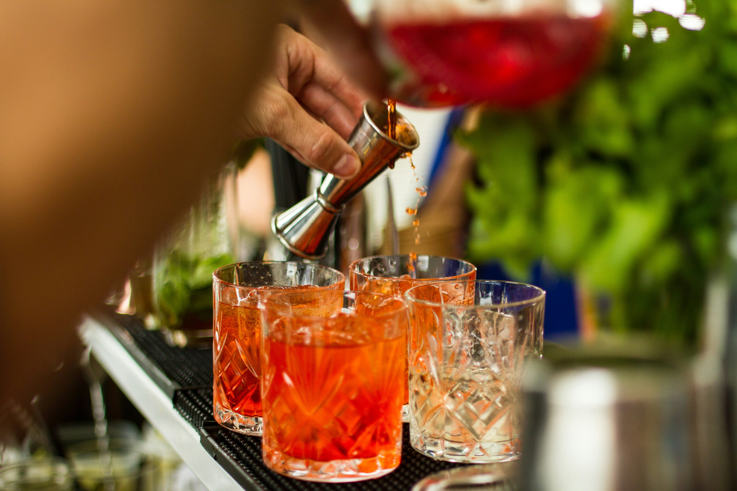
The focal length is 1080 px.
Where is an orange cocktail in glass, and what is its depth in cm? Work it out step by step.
Location: (333, 384)
Edges: (332, 481), (335, 291)
Size in pixels = sqrt((335 - 332)^2 + (481 - 291)^2) = 190 px
Real size ≈ 9.7 cm
Distance from the camera = focal length * real size / size in pixels = 1080 * 9.7 / 190 = 55.1 cm
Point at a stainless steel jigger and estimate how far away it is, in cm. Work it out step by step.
Location: (339, 192)
Edges: (287, 248), (401, 116)
Size in pixels = sqrt((401 - 287)^2 + (248 - 116)^2) = 174 px
Real size ≈ 11.3 cm
Distance from the camera = focal length * real size / size in pixels = 1080 * 11.3 / 174 = 70.1 cm
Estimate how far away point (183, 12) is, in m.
0.36
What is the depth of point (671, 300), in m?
0.45
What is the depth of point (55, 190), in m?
0.35
